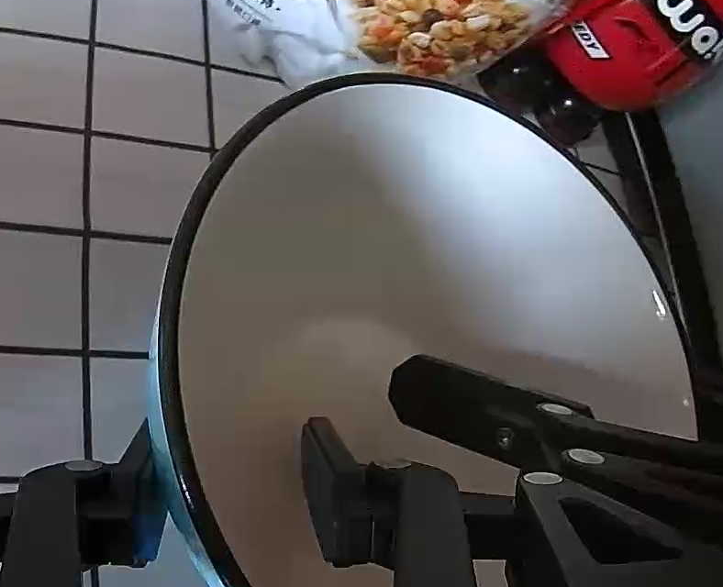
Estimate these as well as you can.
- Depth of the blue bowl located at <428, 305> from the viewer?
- 185 mm
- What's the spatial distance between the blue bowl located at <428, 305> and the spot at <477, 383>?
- 33 mm
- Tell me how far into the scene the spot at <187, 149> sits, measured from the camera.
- 244 mm
